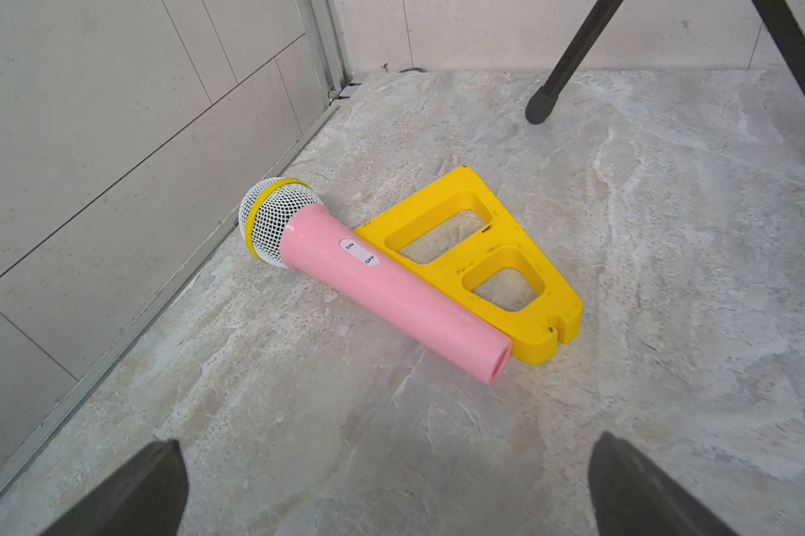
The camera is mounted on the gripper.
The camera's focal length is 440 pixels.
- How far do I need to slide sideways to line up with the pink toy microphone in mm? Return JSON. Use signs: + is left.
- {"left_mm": 53}
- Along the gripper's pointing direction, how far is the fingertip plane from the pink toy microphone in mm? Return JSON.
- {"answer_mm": 146}
